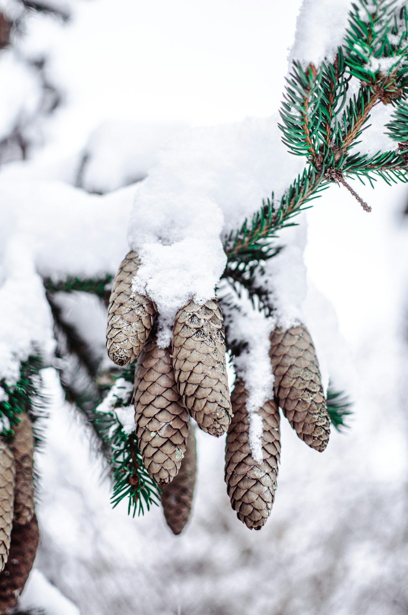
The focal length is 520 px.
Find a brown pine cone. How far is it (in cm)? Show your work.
Pixel: (243, 465)
Edge pixels: (241, 380), (253, 529)
Size in the image = sqrt((253 - 241)**2 + (529 - 380)**2) = 149 px
True size ~ 10.0 cm
Depth = focal length * true size / size in the image = 520 * 10.0 / 149 = 34.9 cm
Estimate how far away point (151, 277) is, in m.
0.364
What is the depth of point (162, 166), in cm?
43.4
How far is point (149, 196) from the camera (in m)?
0.420
